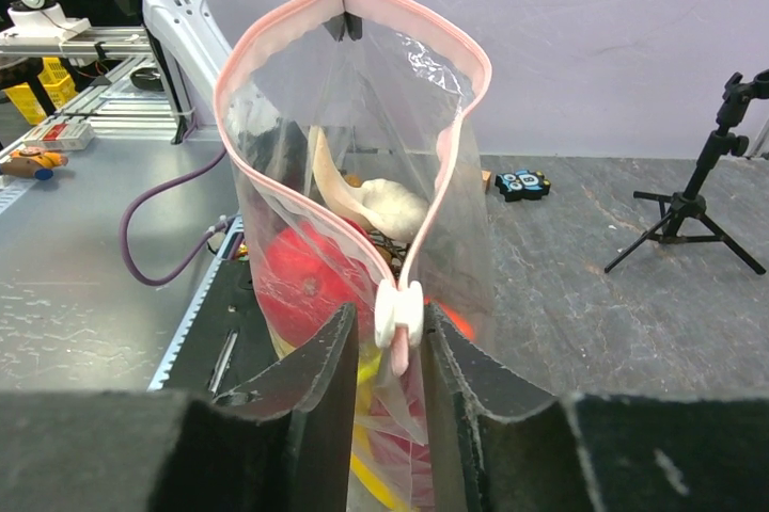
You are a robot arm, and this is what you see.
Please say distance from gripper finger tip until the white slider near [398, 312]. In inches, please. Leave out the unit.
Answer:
0.7
